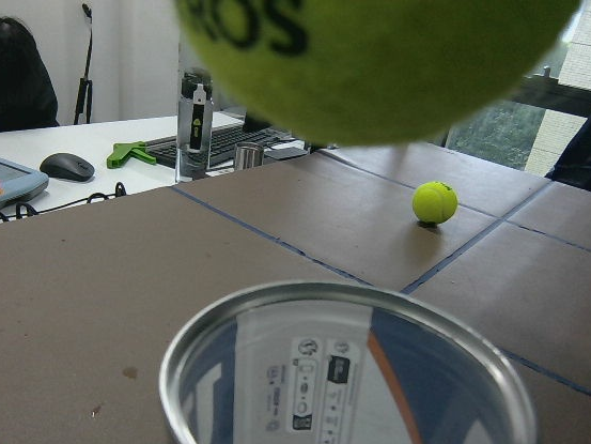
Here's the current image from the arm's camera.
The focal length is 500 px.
**Would the yellow felt Wilson-marked tennis ball at (434, 200) go between two walls 100 mm apart?
[A] Yes
[B] No**
[A] Yes

